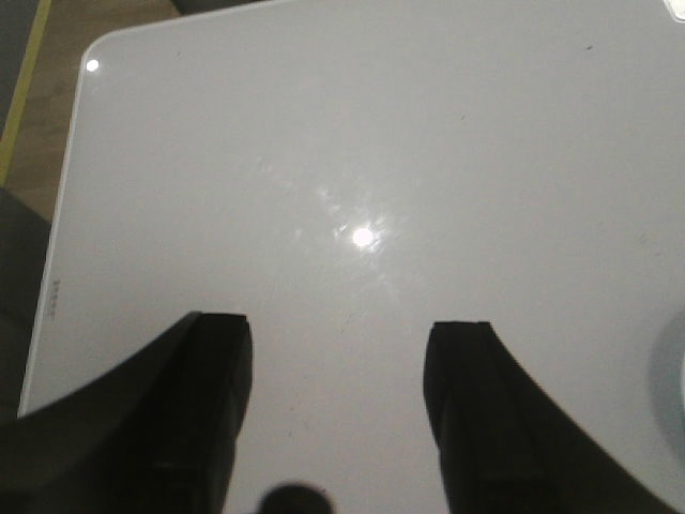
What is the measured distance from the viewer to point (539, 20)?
0.609 metres

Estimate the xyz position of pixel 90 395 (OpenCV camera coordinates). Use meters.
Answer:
(-0.039, 0.025, 0.082)

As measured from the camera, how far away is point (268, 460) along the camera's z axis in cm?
44.0

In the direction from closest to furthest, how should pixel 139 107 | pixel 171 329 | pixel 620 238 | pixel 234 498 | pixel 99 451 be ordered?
pixel 99 451, pixel 171 329, pixel 234 498, pixel 620 238, pixel 139 107

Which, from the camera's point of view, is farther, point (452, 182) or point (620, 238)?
point (452, 182)

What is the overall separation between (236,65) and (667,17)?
1.635 ft

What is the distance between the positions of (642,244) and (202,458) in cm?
48.7

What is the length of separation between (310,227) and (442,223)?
0.434 feet

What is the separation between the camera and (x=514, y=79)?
1.895 feet

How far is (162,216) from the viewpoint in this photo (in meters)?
0.574

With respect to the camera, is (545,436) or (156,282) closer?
(545,436)

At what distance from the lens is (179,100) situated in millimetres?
651

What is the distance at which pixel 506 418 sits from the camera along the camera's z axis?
8.5 cm

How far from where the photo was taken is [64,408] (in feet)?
0.255

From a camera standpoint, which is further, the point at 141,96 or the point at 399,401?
the point at 141,96

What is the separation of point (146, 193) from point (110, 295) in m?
0.121

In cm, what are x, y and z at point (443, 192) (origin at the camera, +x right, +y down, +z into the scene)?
(10.1, -4.1, 52.9)

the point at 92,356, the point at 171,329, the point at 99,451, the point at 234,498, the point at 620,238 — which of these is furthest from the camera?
the point at 92,356

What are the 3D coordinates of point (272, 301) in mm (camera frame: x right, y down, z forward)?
(-69, 66, 506)

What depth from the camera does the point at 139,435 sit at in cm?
8.0

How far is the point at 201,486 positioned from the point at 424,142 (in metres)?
0.512

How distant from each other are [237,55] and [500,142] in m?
0.349

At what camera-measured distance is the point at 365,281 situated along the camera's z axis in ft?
1.638
